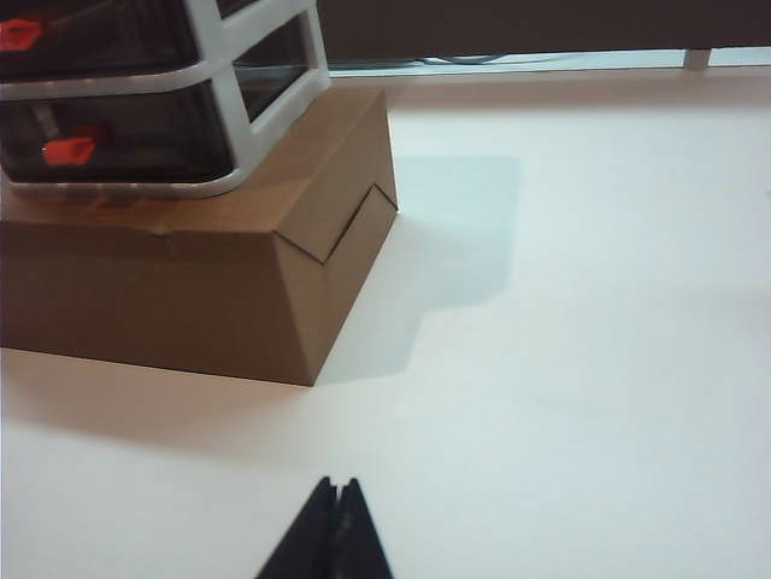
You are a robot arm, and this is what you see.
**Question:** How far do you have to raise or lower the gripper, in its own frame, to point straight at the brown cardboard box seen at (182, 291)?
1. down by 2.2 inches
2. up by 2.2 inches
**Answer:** 1. down by 2.2 inches

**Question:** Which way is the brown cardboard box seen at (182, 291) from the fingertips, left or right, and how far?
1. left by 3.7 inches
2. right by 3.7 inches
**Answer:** 1. left by 3.7 inches

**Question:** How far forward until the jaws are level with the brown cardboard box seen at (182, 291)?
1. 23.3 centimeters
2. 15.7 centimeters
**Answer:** 2. 15.7 centimeters

